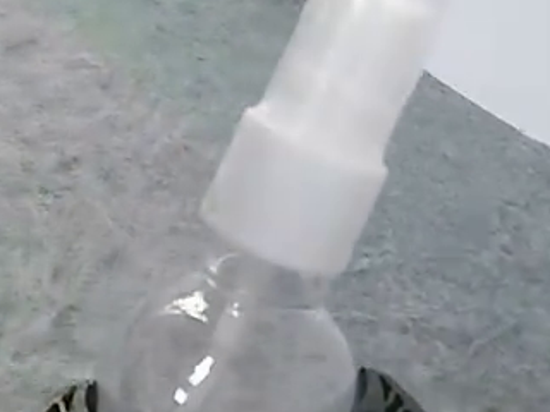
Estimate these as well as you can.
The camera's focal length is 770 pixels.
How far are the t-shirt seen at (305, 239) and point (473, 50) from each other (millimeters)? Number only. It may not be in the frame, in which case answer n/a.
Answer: n/a
